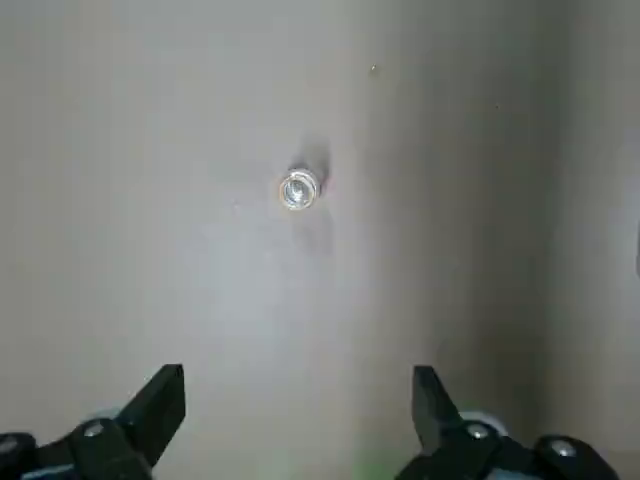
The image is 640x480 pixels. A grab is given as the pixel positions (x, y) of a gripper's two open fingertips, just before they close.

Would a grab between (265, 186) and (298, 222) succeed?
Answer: No

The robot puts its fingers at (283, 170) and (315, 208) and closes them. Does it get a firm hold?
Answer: Yes

